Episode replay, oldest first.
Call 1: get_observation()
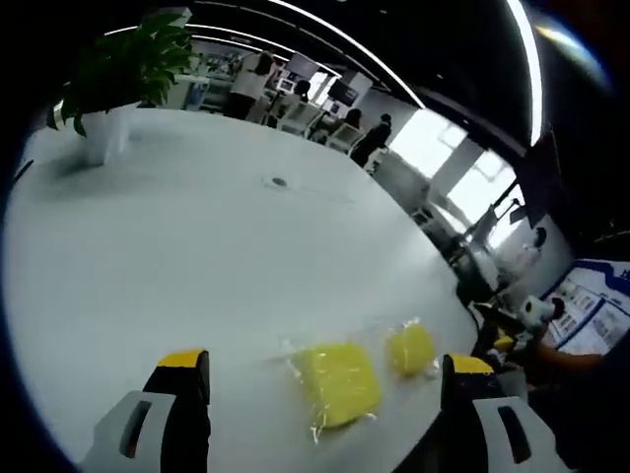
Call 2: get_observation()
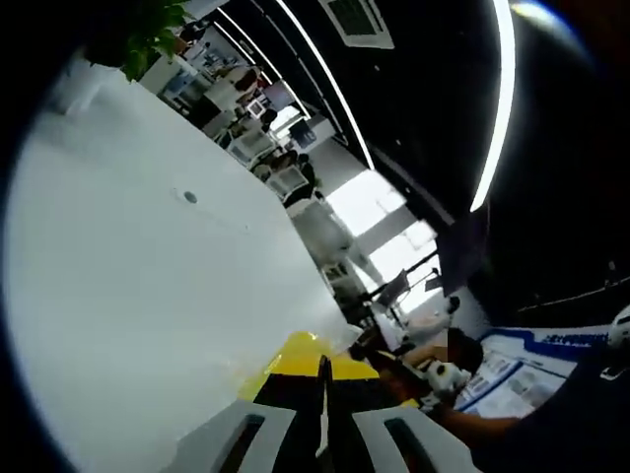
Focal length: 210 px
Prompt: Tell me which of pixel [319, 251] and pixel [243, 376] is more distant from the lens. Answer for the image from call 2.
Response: Pixel [319, 251].

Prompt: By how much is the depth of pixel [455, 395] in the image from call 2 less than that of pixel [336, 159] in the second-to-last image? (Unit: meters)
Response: 0.765 meters.

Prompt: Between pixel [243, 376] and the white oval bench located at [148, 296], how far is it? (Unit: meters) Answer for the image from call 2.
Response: Roughly 0.181 meters.

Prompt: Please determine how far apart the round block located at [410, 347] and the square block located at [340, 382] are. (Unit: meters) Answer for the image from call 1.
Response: Roughly 0.142 meters.

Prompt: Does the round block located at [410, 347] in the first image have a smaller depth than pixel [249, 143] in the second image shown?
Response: Yes.

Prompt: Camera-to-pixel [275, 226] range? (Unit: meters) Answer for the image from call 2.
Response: Roughly 0.875 meters.

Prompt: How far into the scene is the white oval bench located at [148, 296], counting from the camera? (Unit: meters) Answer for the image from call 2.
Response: Roughly 0.204 meters.

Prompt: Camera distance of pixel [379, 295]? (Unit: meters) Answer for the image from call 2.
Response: Roughly 0.918 meters.

